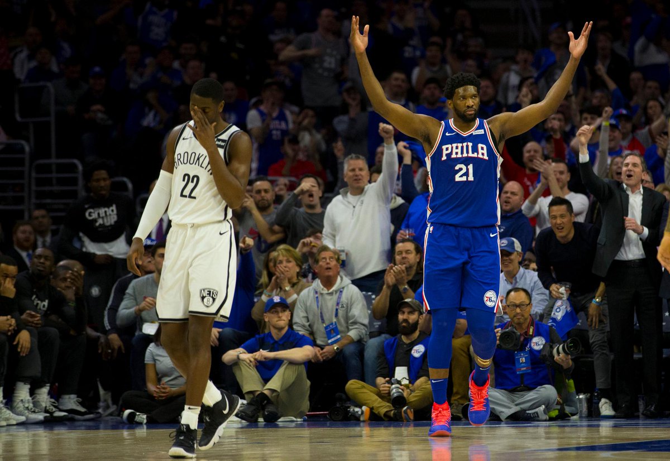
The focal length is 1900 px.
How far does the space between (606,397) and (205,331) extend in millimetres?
8068

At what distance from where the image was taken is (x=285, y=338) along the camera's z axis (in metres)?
19.7

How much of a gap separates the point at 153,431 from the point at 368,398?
9.82 feet

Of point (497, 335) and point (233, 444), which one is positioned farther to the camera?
point (497, 335)

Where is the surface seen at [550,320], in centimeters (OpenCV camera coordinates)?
(219, 91, 1927)

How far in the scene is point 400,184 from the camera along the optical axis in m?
23.3

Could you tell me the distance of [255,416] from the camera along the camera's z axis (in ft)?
61.9

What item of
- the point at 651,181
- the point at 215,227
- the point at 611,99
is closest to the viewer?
the point at 215,227

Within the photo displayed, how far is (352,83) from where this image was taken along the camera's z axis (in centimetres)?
2730

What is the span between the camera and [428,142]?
45.4ft

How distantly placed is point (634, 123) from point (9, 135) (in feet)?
34.4

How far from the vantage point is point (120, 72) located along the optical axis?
31750mm

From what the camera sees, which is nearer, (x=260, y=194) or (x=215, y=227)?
(x=215, y=227)

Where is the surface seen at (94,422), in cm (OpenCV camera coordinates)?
(-251, 200, 1984)

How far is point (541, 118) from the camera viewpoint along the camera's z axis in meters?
13.8

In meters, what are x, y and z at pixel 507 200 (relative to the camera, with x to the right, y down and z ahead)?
(1.93, -0.34, 21.20)

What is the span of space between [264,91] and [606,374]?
9.92m

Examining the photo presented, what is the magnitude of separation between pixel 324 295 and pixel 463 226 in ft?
22.7

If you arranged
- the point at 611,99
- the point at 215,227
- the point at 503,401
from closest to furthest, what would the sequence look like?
the point at 215,227, the point at 503,401, the point at 611,99

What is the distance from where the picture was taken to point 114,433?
1600cm

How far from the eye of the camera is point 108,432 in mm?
16187

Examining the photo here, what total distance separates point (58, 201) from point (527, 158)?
845cm

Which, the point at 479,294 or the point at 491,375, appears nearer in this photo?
the point at 479,294
